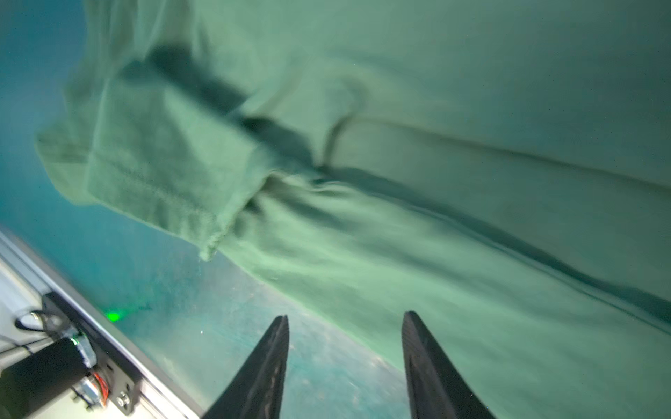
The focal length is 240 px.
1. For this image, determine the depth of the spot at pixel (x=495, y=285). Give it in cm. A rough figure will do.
13 cm
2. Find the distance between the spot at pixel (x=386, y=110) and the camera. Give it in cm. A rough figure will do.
14 cm
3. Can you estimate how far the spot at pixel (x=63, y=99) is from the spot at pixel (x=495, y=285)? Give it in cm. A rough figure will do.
43 cm
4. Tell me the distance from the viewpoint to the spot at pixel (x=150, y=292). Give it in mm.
260 mm
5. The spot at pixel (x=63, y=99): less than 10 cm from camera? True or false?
false
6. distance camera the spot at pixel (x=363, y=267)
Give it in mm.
160 mm
